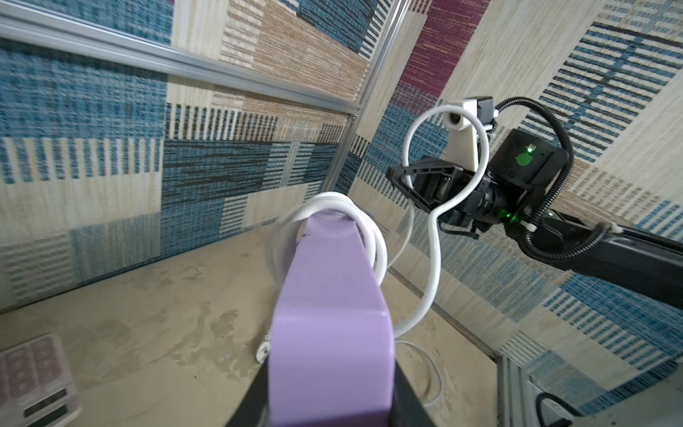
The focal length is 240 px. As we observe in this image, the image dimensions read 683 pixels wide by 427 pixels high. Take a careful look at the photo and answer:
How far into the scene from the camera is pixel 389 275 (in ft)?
2.51

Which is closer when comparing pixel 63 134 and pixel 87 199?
pixel 63 134

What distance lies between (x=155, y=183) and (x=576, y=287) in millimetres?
933

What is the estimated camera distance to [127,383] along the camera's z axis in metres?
0.33

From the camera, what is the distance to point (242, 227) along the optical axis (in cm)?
67.8

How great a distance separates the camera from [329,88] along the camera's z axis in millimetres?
648

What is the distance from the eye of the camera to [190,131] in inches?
17.00

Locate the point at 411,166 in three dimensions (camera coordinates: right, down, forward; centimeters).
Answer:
(9.8, -4.7, 28.9)

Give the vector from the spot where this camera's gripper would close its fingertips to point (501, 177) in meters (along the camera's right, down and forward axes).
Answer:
(0.241, -0.090, 0.241)

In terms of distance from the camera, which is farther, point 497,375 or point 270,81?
point 497,375

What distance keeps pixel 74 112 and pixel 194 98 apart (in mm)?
155

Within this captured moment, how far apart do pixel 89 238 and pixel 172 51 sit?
30.5 cm

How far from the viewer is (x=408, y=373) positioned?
52.2cm

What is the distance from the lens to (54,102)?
0.906 ft

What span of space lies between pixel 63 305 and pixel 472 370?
0.84m

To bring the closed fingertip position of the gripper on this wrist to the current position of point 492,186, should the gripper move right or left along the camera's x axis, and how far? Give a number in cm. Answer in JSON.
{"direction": "right", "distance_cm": 22.6}

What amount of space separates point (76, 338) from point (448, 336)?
30.53 inches

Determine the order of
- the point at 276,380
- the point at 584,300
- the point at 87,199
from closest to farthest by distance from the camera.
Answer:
the point at 276,380 < the point at 87,199 < the point at 584,300

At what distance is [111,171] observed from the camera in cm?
36.3

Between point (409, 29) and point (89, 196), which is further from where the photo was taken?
point (409, 29)

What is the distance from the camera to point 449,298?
742 millimetres

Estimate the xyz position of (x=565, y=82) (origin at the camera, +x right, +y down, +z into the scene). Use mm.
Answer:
(505, -252, 511)

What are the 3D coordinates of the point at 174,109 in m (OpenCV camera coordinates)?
(-0.255, -0.149, 0.390)

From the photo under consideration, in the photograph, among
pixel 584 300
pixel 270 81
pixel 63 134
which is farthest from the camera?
pixel 584 300

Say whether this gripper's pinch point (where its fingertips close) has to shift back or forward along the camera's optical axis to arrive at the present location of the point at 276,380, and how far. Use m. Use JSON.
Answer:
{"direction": "back", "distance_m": 0.029}

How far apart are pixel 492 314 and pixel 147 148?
35.34 inches

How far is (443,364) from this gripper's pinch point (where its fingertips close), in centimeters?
62.9
